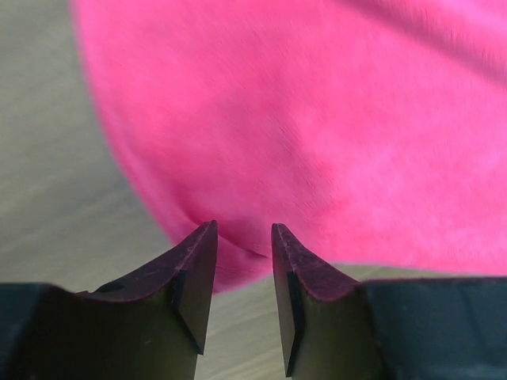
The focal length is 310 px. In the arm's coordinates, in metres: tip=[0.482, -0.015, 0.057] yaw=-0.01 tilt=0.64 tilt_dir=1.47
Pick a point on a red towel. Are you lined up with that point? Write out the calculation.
Red towel: pixel (342, 120)
Spot straight below the gripper: (242, 208)
Offset right in the image: about 0.058 m
Offset up in the image: about 0.050 m
Image right, in the arm's axes = (cos(yaw), sin(yaw)) = (cos(-0.01), sin(-0.01)) = (1.000, -0.010)
Image up, in the arm's axes = (-sin(yaw), cos(yaw)) = (0.010, 1.000)
Move = offset right * image right + offset up * image up = 0.058 * (1.000, -0.010) + 0.050 * (0.010, 1.000) = (0.059, 0.049) m
Goal = tip + move = (0.482, -0.015) + (0.059, 0.049) = (0.541, 0.034) m
Distance to move = sqrt(0.059^2 + 0.049^2) = 0.077 m
Lined up (within 0.02 m)? 0.077 >= 0.02, so no
